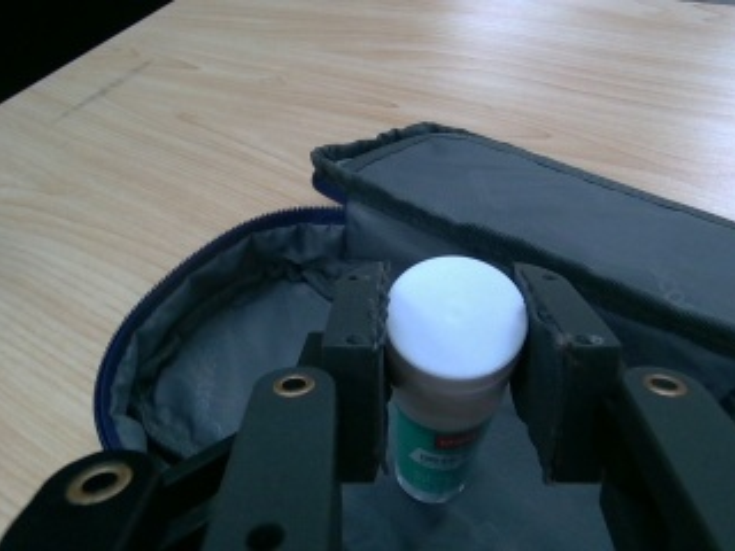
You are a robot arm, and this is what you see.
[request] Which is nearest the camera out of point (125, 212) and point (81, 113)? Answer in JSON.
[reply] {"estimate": "point (125, 212)"}
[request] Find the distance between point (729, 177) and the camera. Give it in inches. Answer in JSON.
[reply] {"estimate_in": 9.0}
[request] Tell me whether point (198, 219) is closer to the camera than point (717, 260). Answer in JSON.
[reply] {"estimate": false}
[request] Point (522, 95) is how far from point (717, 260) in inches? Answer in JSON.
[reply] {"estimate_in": 7.1}
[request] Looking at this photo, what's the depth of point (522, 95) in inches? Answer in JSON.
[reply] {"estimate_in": 11.8}
